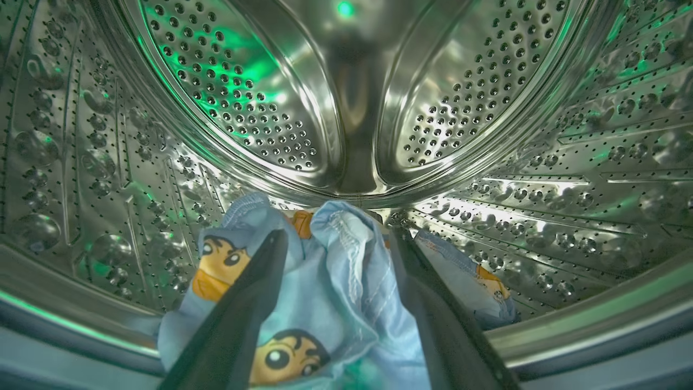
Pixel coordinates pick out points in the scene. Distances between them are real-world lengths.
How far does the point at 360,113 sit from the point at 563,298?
0.893 feet

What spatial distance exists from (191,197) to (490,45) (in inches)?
14.75

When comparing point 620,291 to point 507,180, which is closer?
point 620,291

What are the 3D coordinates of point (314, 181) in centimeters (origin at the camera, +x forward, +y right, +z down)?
(39.7, -4.6, -1.0)

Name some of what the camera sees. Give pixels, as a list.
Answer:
- blue cartoon-print clothes (335, 287)

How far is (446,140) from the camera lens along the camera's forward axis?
1.193 feet

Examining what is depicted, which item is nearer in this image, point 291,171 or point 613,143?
point 613,143

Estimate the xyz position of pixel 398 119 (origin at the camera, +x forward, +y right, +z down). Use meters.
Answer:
(0.341, 0.068, -0.088)

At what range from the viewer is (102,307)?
0.122 metres

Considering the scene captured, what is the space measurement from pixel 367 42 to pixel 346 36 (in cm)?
2.3

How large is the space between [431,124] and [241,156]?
10.34 inches

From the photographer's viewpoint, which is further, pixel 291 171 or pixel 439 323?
pixel 291 171

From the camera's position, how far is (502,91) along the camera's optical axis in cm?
31.7

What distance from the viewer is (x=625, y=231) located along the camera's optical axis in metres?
0.206

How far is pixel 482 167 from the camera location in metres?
0.357

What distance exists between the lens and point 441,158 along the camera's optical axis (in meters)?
0.379

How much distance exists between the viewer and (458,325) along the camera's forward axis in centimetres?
6.5

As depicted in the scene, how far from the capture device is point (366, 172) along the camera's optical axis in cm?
38.6
